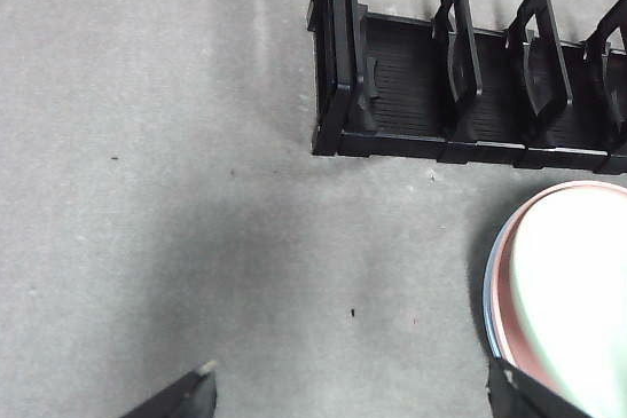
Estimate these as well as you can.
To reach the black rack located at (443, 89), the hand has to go right.
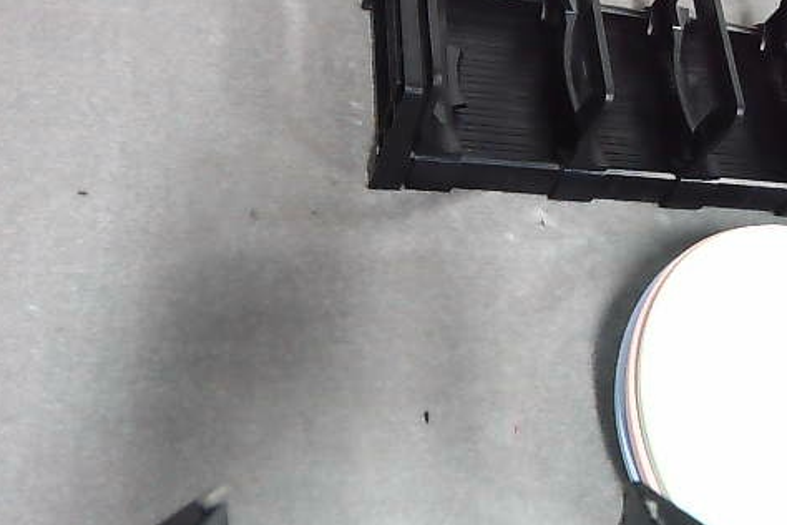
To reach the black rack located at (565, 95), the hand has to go right.
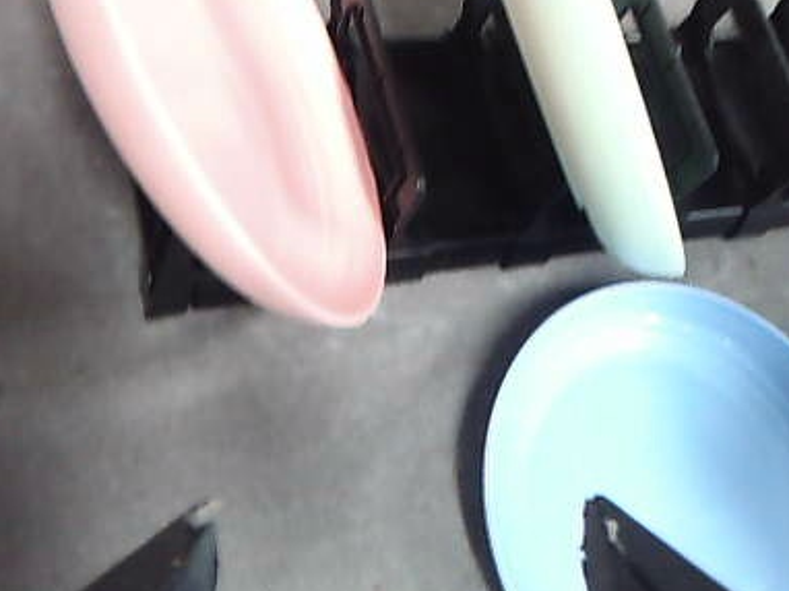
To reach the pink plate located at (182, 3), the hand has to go left.
